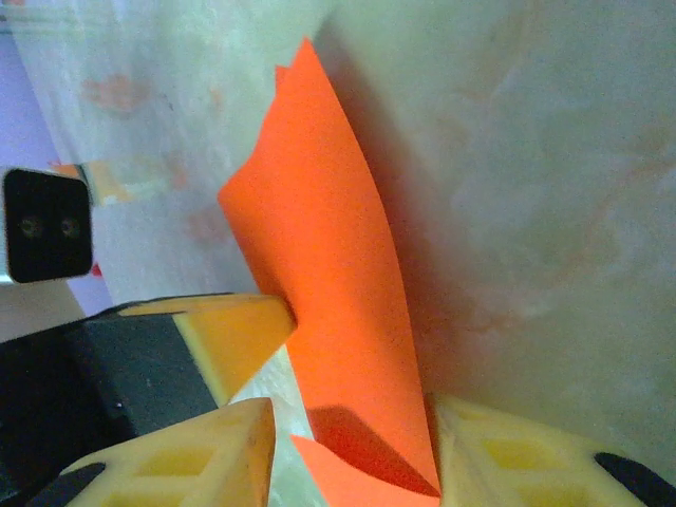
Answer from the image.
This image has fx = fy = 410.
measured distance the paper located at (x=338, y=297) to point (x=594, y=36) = 8.5 centimeters
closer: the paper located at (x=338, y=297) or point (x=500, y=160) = point (x=500, y=160)
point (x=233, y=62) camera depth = 13.8 centimeters
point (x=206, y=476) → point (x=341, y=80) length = 8.9 centimeters
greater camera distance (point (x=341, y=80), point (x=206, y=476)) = point (x=341, y=80)
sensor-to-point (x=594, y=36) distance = 5.9 centimeters
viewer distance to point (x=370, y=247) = 10.5 centimeters
